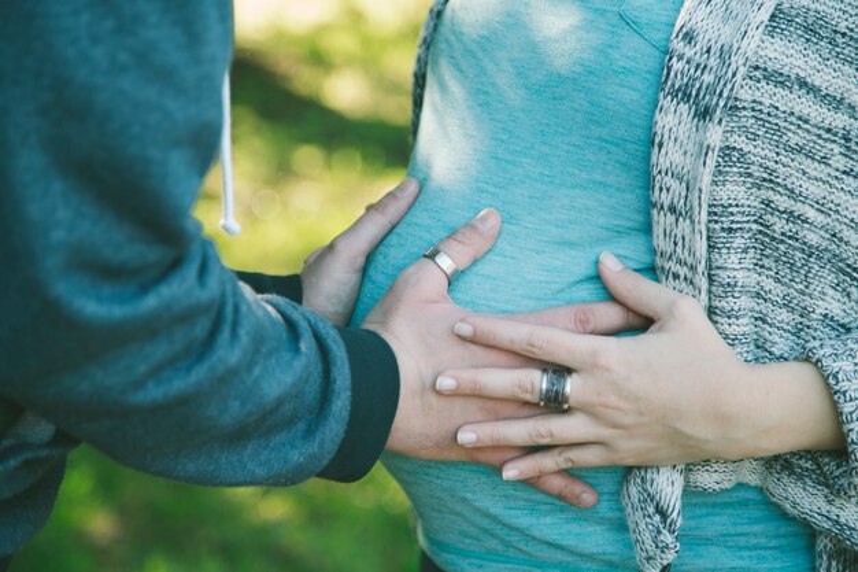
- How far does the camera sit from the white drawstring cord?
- 884 mm
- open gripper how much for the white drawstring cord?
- 6 mm
